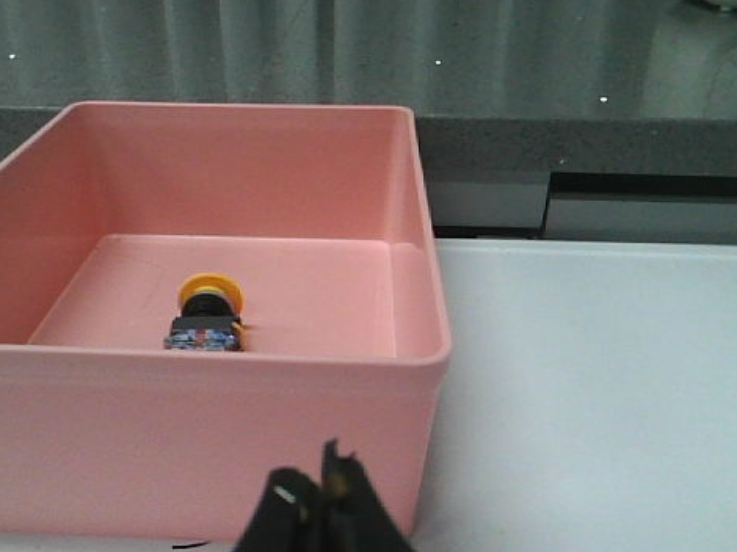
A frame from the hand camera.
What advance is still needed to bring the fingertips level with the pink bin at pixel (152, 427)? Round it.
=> 16 cm
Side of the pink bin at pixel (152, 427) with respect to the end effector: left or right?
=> Left
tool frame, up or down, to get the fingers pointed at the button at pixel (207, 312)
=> Down
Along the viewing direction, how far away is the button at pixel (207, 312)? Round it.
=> 43 cm
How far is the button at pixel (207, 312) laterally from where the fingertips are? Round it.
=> 6 cm to the left
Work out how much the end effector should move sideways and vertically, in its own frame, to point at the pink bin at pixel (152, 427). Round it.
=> 6 cm to the left and 7 cm down
